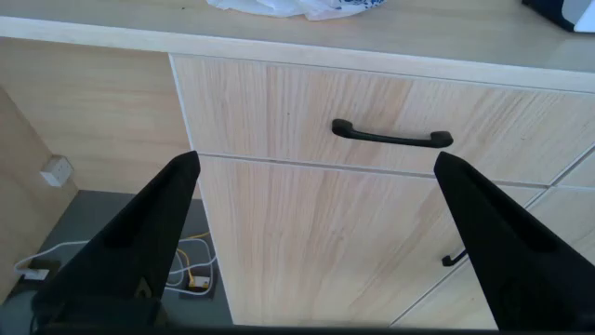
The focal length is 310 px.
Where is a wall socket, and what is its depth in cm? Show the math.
Position in the image: (57, 171)
Edge pixels: (48, 182), (66, 159)
Span in pixels = √((66 - 48)² + (182 - 159)²) = 29 px
Actual span ≈ 9.8 cm
Depth = focal length × actual span / span in pixels = 310 × 9.8 / 29 = 104.8 cm
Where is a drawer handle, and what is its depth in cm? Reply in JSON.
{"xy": [441, 139], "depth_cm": 31.0}
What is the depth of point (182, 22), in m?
0.27
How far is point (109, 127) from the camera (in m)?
1.00
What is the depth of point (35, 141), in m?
1.02
